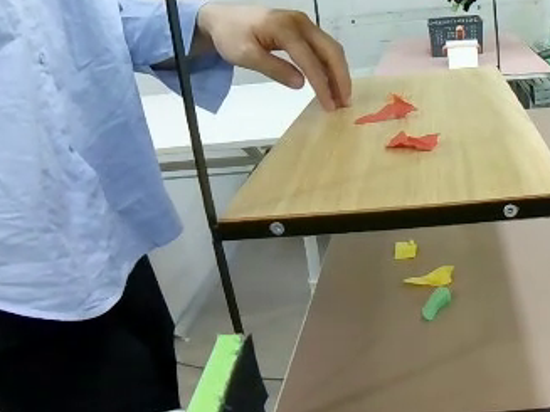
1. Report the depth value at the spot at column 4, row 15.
0.466 m
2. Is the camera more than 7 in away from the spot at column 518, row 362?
Yes
